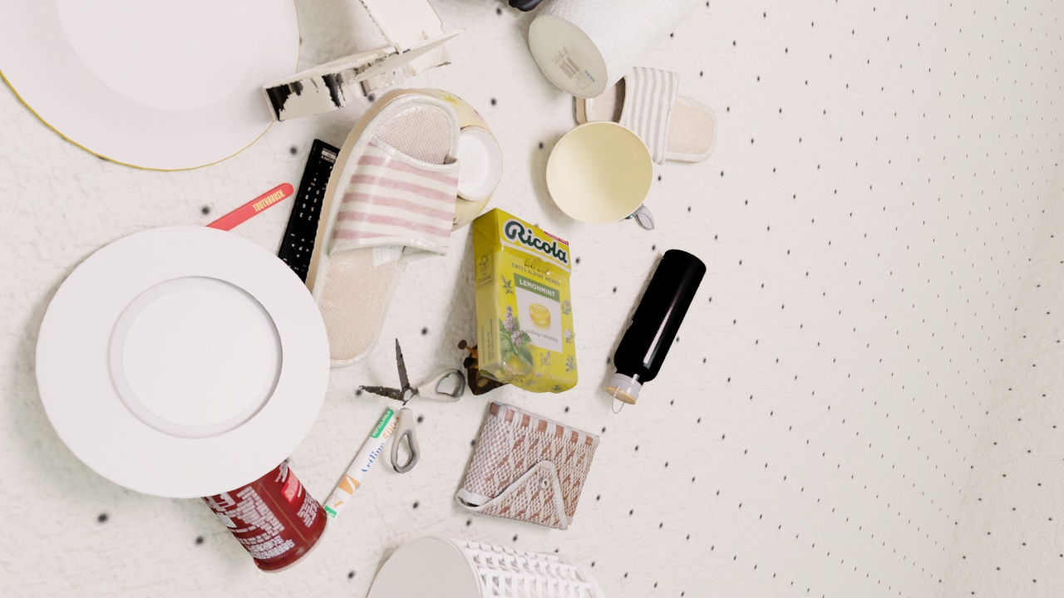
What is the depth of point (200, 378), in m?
0.571
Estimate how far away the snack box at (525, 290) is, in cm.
80.2
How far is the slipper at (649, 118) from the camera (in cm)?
96.4
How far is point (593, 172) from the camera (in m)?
0.833
